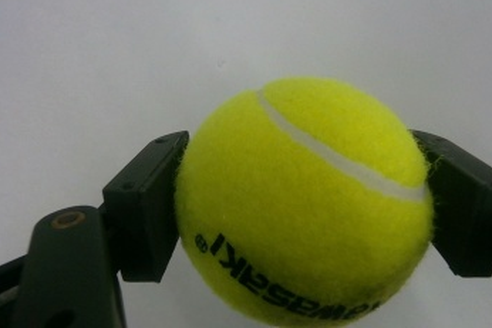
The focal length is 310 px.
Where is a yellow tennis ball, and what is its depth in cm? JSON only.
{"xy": [305, 210], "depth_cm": 6.4}
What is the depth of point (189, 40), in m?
0.172
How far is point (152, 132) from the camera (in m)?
0.174
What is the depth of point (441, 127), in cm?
16.2
